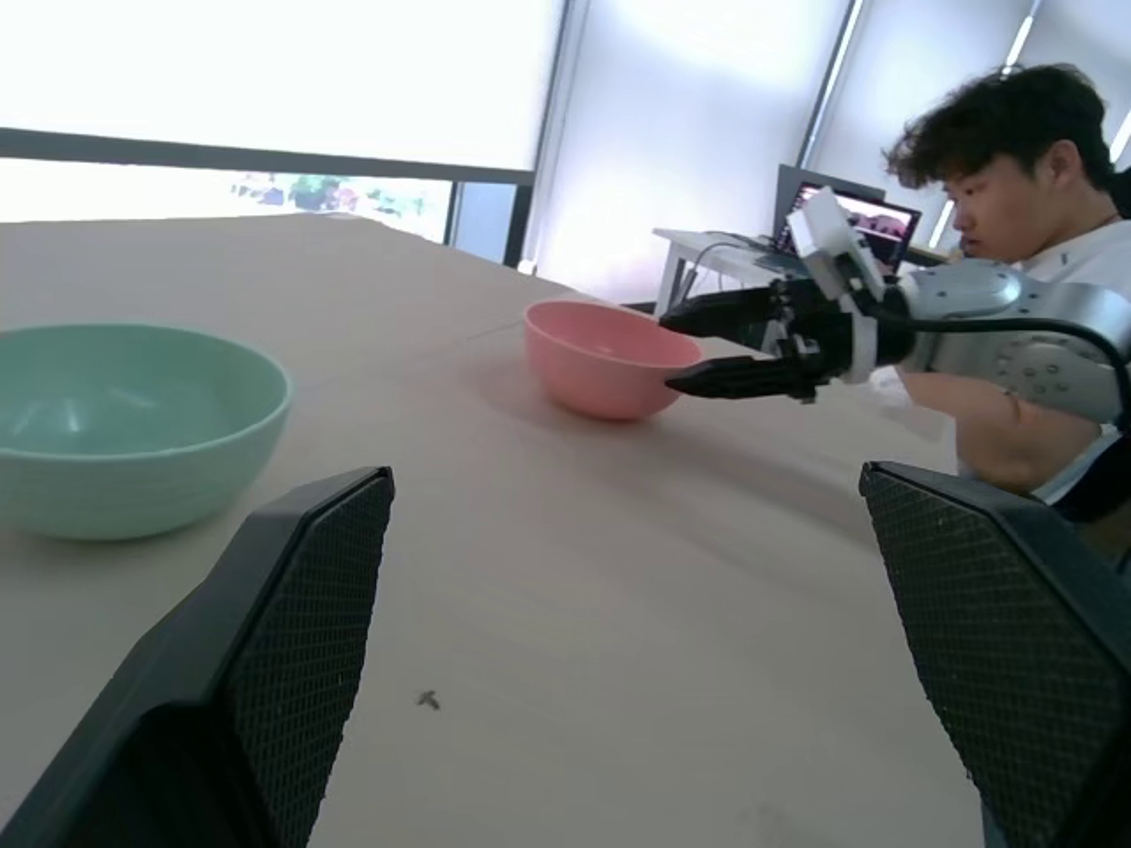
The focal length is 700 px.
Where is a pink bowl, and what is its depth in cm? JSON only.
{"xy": [603, 361], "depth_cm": 43.2}
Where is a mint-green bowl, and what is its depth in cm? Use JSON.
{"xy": [135, 424], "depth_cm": 33.1}
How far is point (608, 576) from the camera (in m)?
0.320
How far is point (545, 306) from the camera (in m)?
0.508
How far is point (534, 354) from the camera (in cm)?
46.5
